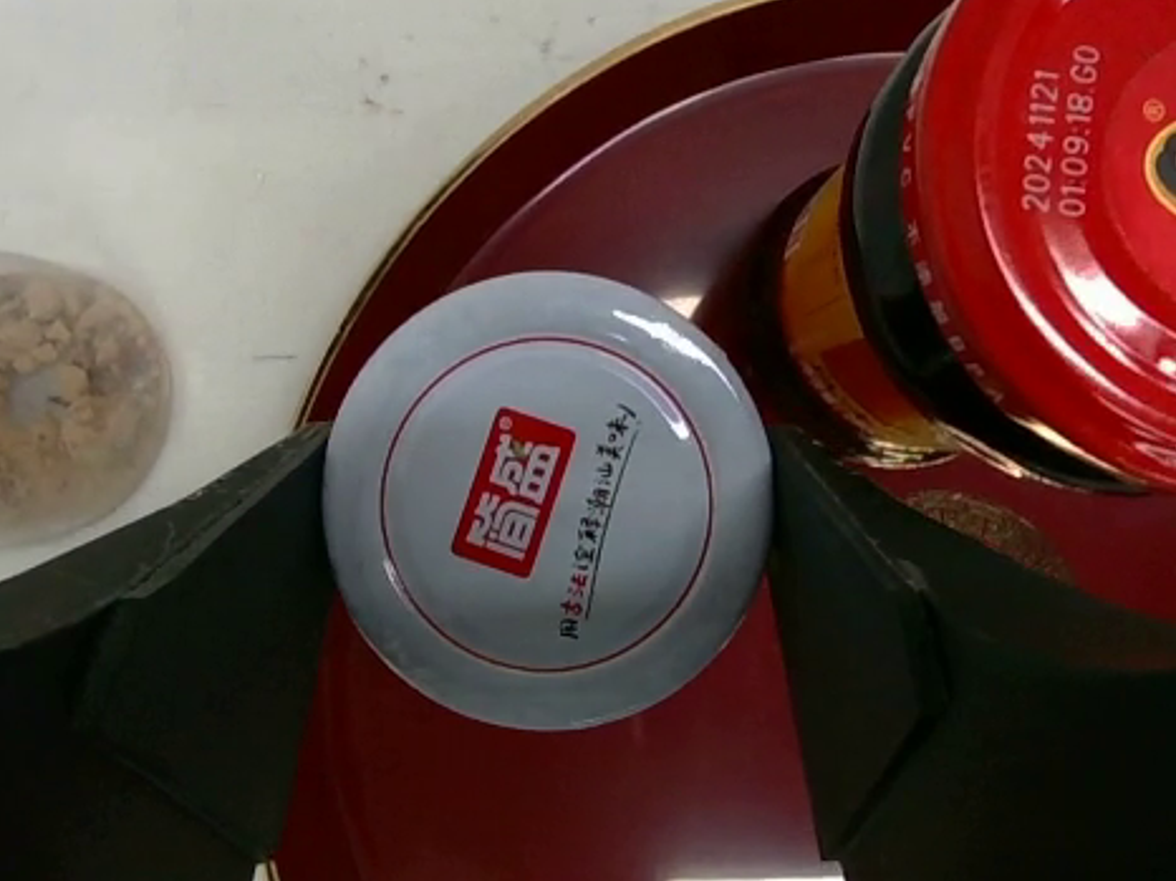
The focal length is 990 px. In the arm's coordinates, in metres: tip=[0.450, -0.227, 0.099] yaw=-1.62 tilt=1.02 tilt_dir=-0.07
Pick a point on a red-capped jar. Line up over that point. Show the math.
Red-capped jar: at (1101, 248)
Spot straight below the gripper: (550, 449)
Gap right in the image ≈ 0.053 m
Gap up in the image ≈ 0.018 m
Image right, in the arm's axes = (cos(yaw), sin(yaw)) = (cos(-1.62), sin(-1.62)) = (-0.049, -0.999)
Image up, in the arm's axes = (-sin(yaw), cos(yaw)) = (0.999, -0.049)
Move = gap right × image right + gap up × image up = 0.053 × (-0.049, -0.999) + 0.018 × (0.999, -0.049) = (0.015, -0.054) m
New position = tip + move = (0.450, -0.227) + (0.015, -0.054) = (0.465, -0.281) m
Length of the move = √(0.015² + (-0.054)²) = 0.056 m
Lined up to begin with (within 0.02 m)? 0.056 ≥ 0.02, so no
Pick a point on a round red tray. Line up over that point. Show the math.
Round red tray: at (435, 819)
Spot straight below the gripper: (550, 449)
Gap right in the image ≈ -0.025 m
Gap up in the image ≈ -0.080 m
Image right, in the arm's axes = (cos(yaw), sin(yaw)) = (cos(-1.62), sin(-1.62)) = (-0.049, -0.999)
Image up, in the arm's axes = (-sin(yaw), cos(yaw)) = (0.999, -0.049)
Move = gap right × image right + gap up × image up = -0.025 × (-0.049, -0.999) + (-0.080) × (0.999, -0.049) = (-0.079, 0.029) m
New position = tip + move = (0.450, -0.227) + (-0.079, 0.029) = (0.371, -0.198) m
Length of the move = √((-0.079)² + 0.029²) = 0.084 m
Lined up to begin with (within 0.02 m)? 0.084 ≥ 0.02, so no
